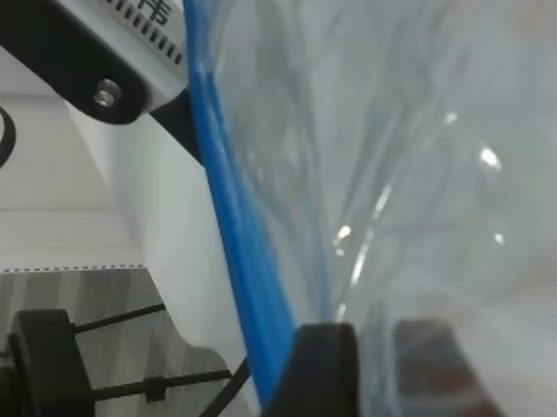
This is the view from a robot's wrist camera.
### Point 198,330 is how far from the camera, in cm? No need to be exact.
about 51cm

### Of point 35,136 and point 533,142, which is a longer way from the camera?
point 35,136

### the depth at point 163,250, in cm? No need to be exact.
about 56cm

### Which is the more faraway one, point 61,213 or point 552,14?
point 61,213

### Point 61,213 to point 533,142, how far, in cm? No need to be exact.
about 135cm

